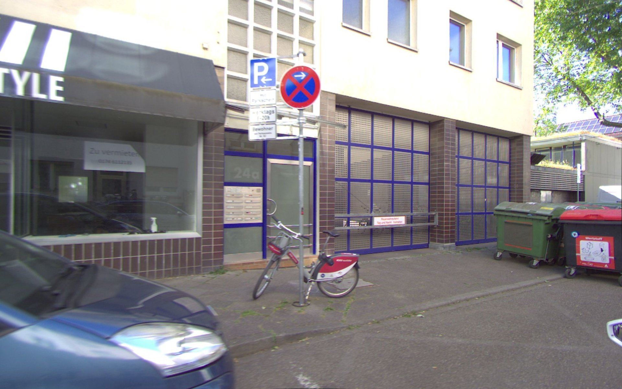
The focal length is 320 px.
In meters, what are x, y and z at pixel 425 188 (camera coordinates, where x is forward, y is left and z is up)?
(9.52, -3.34, 0.24)

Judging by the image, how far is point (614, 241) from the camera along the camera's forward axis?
20.4 ft

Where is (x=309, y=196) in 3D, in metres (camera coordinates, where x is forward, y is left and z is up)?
(7.09, 0.08, 0.00)

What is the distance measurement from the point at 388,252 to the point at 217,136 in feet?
16.8

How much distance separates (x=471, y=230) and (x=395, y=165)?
3940mm

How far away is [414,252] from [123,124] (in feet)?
27.4

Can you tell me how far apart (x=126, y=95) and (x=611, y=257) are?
8700mm

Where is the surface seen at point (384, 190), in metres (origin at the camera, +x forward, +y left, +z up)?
(8.73, -1.94, 0.17)

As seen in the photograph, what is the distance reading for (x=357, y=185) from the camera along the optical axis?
8.22 m

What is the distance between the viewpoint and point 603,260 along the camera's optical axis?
6294 mm

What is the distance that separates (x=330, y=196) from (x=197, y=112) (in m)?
3.52

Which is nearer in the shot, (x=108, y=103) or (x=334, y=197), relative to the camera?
(x=108, y=103)

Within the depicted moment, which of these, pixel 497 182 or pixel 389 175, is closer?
pixel 389 175

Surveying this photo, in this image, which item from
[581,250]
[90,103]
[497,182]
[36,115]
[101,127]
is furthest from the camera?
[497,182]

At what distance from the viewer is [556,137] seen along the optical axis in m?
29.8

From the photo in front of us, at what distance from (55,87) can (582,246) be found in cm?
928

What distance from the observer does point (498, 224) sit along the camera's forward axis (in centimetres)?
810

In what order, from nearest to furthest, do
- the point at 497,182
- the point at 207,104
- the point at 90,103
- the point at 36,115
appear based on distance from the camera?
the point at 90,103 < the point at 207,104 < the point at 36,115 < the point at 497,182

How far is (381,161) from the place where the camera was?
8663 millimetres

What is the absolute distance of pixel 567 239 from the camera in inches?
258

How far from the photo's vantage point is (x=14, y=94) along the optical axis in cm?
353

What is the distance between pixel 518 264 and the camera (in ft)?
24.9

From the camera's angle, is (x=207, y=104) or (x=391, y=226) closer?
(x=207, y=104)
